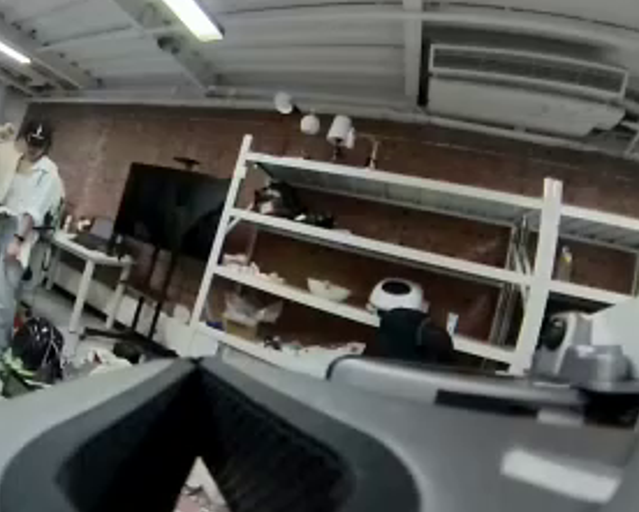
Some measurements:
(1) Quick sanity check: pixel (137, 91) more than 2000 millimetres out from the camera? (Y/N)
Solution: Y
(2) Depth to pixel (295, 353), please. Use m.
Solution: 2.340 metres
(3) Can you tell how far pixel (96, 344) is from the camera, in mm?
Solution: 2463 millimetres
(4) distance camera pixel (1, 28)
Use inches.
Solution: 80.0 inches
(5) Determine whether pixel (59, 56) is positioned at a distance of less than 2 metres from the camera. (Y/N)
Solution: N
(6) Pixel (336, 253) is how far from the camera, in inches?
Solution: 108.8 inches
